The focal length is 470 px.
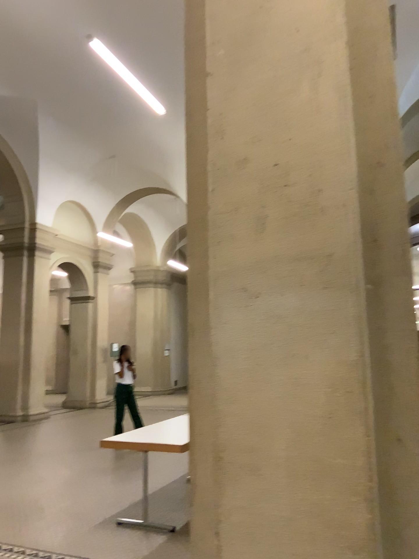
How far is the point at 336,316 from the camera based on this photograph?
1610 millimetres

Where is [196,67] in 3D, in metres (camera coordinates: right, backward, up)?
(-0.06, -2.15, 0.97)

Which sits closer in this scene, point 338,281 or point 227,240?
point 338,281

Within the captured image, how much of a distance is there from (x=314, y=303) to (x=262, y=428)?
0.48 metres

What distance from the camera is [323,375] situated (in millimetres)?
1601

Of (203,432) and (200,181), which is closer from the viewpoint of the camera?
(203,432)

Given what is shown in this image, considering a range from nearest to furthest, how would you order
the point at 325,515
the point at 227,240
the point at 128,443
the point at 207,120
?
the point at 325,515
the point at 227,240
the point at 207,120
the point at 128,443

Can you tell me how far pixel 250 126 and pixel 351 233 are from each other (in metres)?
0.58

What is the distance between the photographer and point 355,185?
1.72m

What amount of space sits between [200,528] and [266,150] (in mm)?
1439

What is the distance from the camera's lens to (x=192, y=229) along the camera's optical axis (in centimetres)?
206

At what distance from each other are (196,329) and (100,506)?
3.28 meters

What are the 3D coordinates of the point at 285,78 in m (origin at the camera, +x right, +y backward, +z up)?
(0.29, -1.80, 0.77)

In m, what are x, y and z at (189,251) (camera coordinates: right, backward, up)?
(-0.09, -2.07, 0.12)

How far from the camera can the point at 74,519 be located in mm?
4145

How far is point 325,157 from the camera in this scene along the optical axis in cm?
170

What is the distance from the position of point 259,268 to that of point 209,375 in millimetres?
452

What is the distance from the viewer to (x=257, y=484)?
1621mm

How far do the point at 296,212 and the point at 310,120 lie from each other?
35cm

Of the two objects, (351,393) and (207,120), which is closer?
(351,393)

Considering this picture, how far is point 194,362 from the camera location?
197cm

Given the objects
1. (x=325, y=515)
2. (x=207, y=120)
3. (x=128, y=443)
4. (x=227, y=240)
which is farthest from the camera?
(x=128, y=443)

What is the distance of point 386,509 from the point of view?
1.64m
